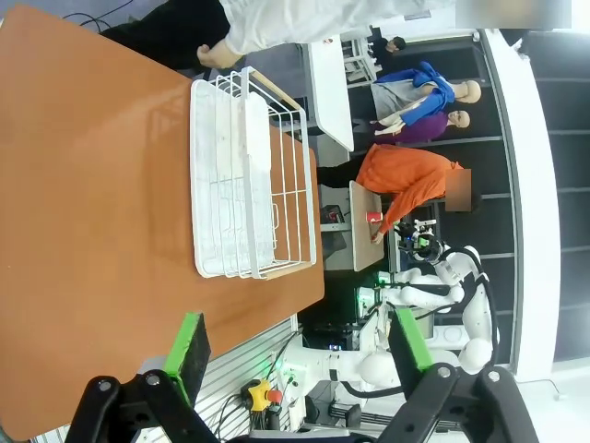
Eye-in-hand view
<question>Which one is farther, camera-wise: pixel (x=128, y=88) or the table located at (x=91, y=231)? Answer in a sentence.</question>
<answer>It's pixel (x=128, y=88).</answer>
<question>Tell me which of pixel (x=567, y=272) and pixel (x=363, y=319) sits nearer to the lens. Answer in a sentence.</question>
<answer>That would be pixel (x=363, y=319).</answer>
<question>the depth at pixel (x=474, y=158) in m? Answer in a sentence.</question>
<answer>It's about 4.30 meters away.</answer>
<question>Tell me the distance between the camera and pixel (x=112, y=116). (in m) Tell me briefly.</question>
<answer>Maybe 0.46 meters.</answer>
